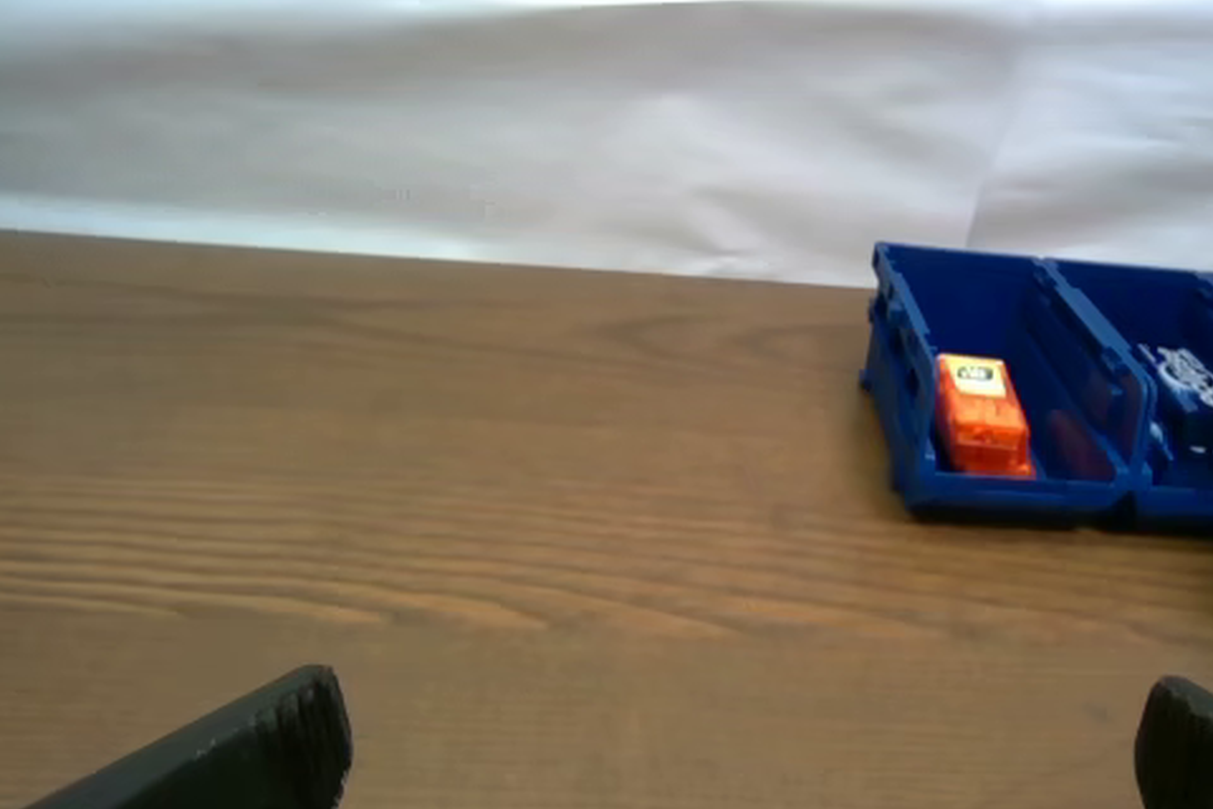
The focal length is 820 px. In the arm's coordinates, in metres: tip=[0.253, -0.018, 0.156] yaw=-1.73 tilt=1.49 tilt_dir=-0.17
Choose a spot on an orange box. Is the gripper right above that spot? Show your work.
Orange box: at (981, 420)
Where the gripper would land: below the image
Gap right in the image ≈ 0.116 m
Gap up in the image ≈ 0.280 m
Image right, in the arm's axes = (cos(yaw), sin(yaw)) = (cos(-1.73), sin(-1.73)) = (-0.159, -0.987)
Image up, in the arm's axes = (-sin(yaw), cos(yaw)) = (0.987, -0.159)
Move = gap right × image right + gap up × image up = 0.116 × (-0.159, -0.987) + 0.280 × (0.987, -0.159) = (0.258, -0.159) m
New position = tip + move = (0.253, -0.018) + (0.258, -0.159) = (0.511, -0.177) m
Distance to move = √(0.258² + (-0.159)²) = 0.303 m
Lined up (within 0.02 m)? 0.303 ≥ 0.02, so no
